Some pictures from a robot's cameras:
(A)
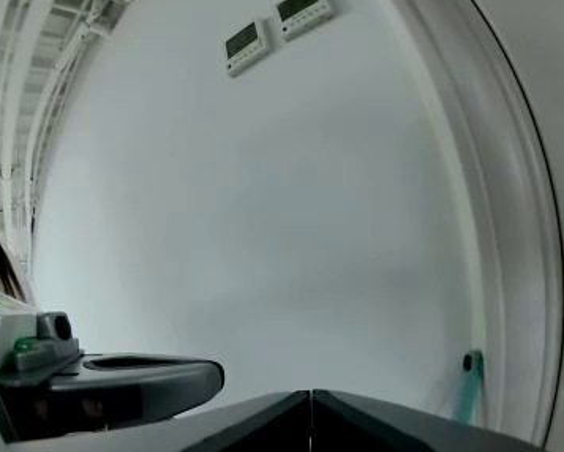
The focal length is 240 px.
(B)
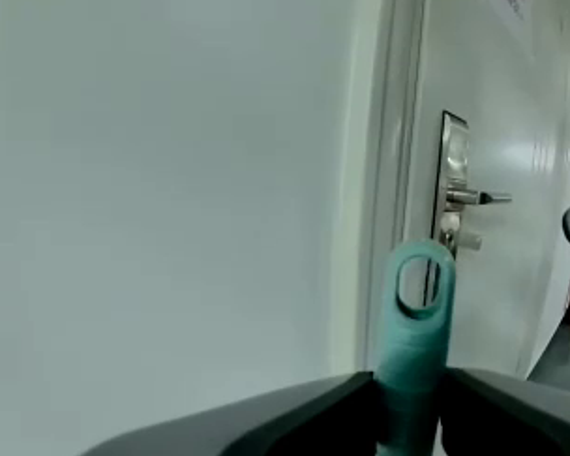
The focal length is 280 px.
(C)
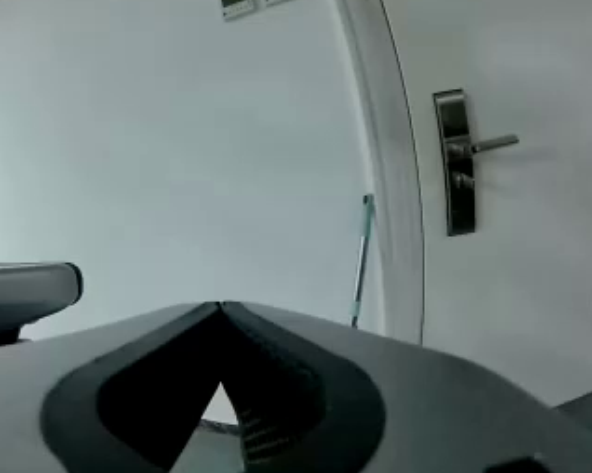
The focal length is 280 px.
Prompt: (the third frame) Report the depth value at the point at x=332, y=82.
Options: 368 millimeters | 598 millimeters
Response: 598 millimeters

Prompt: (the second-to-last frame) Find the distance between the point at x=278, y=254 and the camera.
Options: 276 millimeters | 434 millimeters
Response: 276 millimeters

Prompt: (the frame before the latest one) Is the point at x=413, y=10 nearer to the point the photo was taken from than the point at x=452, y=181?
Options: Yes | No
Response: Yes

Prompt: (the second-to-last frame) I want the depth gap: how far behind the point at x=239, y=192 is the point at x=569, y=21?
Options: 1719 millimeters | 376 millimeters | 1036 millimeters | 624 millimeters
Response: 376 millimeters

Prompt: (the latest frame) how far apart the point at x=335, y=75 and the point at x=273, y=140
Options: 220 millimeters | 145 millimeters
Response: 220 millimeters

